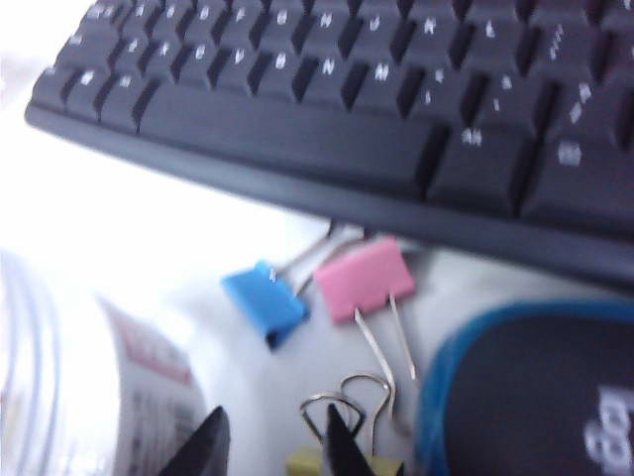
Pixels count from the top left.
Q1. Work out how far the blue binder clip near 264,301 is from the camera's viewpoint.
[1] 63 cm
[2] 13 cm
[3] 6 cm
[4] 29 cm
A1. [2] 13 cm

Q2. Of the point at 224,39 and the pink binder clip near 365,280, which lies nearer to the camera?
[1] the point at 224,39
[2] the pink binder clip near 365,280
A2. [2] the pink binder clip near 365,280

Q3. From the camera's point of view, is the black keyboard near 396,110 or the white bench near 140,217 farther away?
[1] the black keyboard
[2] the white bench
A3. [2] the white bench

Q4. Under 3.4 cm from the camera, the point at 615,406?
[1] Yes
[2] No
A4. [2] No

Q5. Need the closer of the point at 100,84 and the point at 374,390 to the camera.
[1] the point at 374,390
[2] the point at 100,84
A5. [1] the point at 374,390

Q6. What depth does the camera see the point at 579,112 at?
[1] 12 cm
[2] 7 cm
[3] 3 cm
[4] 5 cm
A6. [1] 12 cm

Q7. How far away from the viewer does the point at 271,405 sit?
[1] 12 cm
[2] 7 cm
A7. [1] 12 cm

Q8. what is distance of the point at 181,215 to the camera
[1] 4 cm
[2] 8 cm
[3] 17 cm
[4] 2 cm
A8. [3] 17 cm

